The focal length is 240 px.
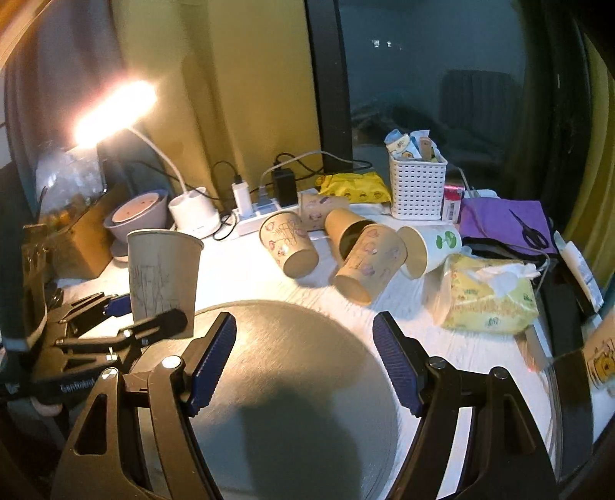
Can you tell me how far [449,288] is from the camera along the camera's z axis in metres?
0.224

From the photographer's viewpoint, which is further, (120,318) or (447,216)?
(447,216)

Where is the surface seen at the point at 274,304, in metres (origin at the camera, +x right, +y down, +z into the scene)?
(-0.040, 0.068, 0.300)

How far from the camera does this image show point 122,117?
0.766ft

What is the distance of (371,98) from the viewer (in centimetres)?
43.1

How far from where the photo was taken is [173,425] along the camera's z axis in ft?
0.145

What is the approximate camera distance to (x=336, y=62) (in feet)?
1.173

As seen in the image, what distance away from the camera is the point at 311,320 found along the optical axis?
272mm

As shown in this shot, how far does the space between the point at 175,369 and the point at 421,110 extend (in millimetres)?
644

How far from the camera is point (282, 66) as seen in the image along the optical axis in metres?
0.315

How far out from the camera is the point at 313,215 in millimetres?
385

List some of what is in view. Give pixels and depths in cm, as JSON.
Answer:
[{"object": "yellow tissue pack", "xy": [484, 296], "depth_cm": 19.2}, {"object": "white basket", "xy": [417, 188], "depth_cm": 37.5}, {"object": "bowl", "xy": [138, 215], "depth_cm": 38.2}]

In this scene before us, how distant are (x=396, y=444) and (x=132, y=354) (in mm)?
219

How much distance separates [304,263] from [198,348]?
24.3 cm

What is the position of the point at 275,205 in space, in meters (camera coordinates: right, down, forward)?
(-0.060, -0.092, 0.468)

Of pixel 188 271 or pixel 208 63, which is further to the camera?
pixel 208 63

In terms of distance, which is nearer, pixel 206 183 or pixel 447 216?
pixel 447 216
